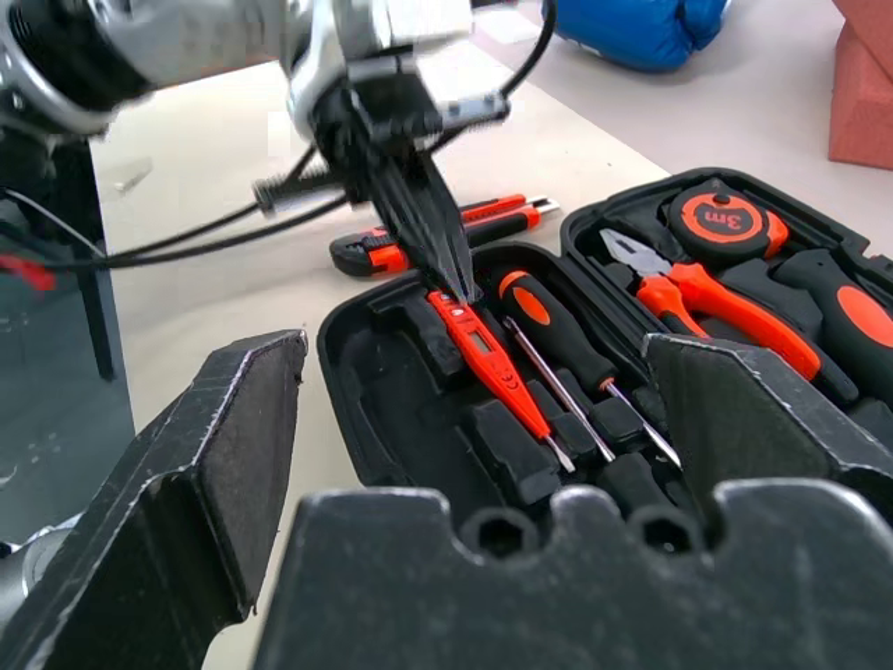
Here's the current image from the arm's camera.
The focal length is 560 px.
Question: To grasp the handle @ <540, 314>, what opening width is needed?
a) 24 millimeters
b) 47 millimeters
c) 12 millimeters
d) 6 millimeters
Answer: a

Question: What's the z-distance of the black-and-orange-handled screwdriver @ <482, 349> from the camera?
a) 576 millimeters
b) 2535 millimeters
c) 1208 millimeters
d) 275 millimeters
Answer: d

